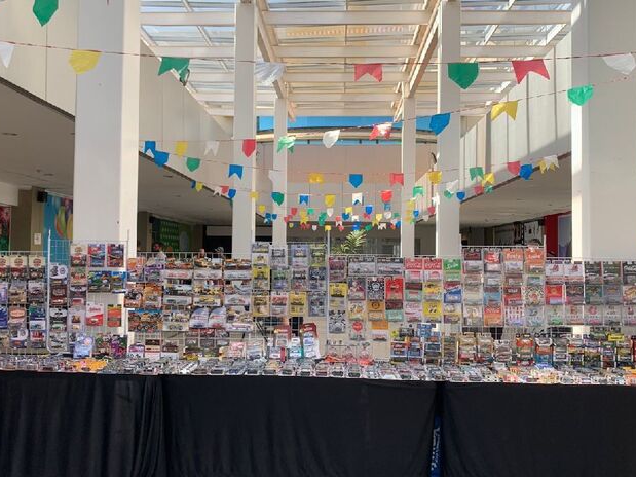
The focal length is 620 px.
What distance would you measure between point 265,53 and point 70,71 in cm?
638

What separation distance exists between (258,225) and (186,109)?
617 inches

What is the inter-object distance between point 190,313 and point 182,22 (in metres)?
9.00

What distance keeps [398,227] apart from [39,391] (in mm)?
22044

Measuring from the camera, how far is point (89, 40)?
185 inches

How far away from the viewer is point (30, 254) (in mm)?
4286

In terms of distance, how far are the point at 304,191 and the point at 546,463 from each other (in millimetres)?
18413

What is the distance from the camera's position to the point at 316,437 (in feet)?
11.6

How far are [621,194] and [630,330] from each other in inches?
42.8

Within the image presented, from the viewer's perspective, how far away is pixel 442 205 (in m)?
10.8

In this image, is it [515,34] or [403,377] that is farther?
[515,34]

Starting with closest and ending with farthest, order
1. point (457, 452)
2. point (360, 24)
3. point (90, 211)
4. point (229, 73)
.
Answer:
point (457, 452), point (90, 211), point (360, 24), point (229, 73)

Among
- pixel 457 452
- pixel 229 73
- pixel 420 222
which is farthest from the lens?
pixel 420 222

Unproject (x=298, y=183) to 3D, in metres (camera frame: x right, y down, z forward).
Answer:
(-0.71, -2.01, 22.50)

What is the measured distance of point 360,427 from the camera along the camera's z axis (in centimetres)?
353

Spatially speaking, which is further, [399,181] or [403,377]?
[399,181]

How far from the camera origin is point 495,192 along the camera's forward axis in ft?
46.0

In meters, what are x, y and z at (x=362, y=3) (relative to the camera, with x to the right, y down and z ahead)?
(0.80, -4.23, 11.10)

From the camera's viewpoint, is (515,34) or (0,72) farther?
(515,34)

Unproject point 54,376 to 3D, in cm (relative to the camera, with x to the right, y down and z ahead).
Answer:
(-155, 81, 363)

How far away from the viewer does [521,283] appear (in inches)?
159

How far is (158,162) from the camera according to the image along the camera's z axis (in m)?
8.59

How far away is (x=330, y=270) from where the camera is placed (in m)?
4.16
